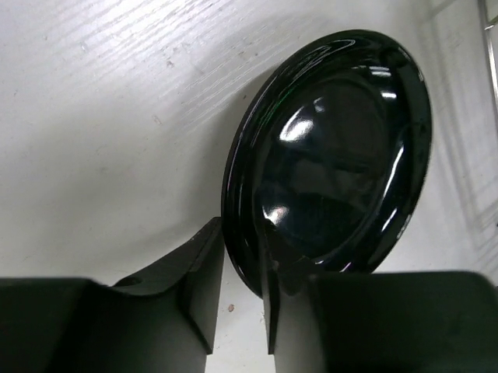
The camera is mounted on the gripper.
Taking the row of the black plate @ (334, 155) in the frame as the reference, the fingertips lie below it.
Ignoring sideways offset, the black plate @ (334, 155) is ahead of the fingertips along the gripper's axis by 4.5 centimeters.
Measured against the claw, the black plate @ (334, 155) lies right.
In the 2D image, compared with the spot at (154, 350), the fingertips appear higher.
